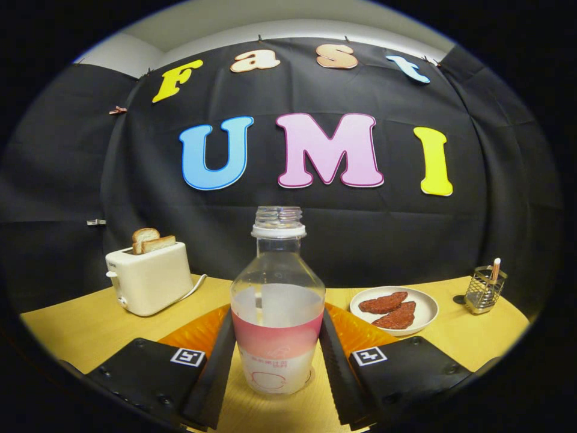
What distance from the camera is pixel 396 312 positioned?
30.4 cm

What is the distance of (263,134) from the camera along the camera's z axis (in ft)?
1.990

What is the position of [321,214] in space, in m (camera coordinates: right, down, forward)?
(0.099, -0.008, 0.591)

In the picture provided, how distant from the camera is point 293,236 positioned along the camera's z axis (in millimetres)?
105

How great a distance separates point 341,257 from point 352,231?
100 mm

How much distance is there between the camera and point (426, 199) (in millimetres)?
536

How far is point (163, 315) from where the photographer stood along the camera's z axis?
1.054 feet

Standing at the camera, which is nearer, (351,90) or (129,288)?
(129,288)

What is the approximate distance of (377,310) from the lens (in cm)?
33.4

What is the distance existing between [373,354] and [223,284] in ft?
1.725

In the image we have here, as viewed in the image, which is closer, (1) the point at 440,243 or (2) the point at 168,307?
(2) the point at 168,307

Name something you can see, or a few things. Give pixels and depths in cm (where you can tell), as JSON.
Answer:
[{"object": "clear plastic bottle", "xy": [277, 313]}, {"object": "wire holder", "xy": [485, 290]}, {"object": "orange ribbed coaster", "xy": [196, 332], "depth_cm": 8.7}, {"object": "white plate", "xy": [428, 305], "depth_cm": 29.8}, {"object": "wooden table", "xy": [71, 328]}, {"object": "white toaster", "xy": [149, 279], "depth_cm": 32.3}]

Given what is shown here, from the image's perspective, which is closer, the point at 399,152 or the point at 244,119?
the point at 399,152

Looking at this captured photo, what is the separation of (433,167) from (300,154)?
465mm

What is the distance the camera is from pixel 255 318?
9.3 centimetres

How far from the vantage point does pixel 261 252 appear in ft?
0.358

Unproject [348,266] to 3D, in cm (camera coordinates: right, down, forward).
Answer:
(19.0, 18.0, 58.5)

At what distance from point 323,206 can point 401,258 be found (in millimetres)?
329
